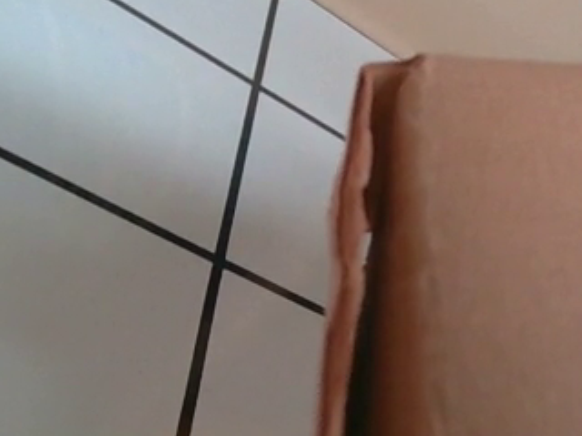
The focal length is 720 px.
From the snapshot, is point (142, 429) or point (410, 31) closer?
point (142, 429)

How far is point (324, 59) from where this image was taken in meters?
0.35

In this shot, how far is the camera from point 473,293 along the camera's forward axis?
60 millimetres

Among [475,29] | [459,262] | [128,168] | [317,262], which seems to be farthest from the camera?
[475,29]

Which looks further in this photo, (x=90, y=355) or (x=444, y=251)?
(x=90, y=355)

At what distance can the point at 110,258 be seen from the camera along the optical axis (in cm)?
20.7

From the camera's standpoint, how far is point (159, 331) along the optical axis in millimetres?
202

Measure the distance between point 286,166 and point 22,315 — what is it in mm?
128

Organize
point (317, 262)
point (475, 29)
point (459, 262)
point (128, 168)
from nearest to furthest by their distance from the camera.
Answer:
point (459, 262), point (128, 168), point (317, 262), point (475, 29)

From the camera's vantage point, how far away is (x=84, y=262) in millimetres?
202

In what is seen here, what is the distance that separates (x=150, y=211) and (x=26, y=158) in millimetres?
39

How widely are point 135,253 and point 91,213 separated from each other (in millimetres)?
17

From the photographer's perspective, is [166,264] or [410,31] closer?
[166,264]

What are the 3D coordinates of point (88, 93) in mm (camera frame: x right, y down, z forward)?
(-67, -41, 244)

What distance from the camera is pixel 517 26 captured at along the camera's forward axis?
0.42m

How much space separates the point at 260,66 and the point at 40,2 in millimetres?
95

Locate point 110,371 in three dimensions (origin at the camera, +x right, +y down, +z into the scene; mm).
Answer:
(-47, 40, 185)

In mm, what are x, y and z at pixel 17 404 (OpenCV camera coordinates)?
(-64, 44, 167)

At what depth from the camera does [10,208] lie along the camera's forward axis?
199mm

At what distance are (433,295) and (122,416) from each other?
0.14m

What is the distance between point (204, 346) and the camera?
20.7 cm

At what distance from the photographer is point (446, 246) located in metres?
0.06

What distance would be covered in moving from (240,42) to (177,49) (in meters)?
0.04
